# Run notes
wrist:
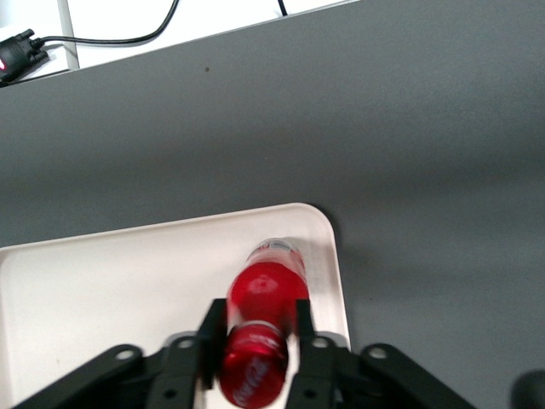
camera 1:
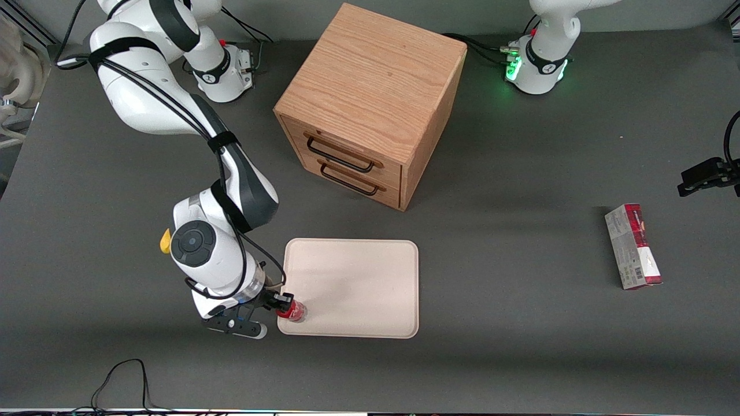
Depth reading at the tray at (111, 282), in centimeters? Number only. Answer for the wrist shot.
33.4
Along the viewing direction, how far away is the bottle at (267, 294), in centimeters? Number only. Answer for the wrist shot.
15.2
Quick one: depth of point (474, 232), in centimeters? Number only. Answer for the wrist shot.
29.8
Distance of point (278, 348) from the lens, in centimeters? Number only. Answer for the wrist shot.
11.4
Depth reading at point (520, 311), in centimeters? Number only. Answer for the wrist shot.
29.3
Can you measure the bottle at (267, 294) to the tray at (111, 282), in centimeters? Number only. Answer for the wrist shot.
24.9
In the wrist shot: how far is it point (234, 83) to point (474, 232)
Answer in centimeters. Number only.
26.7
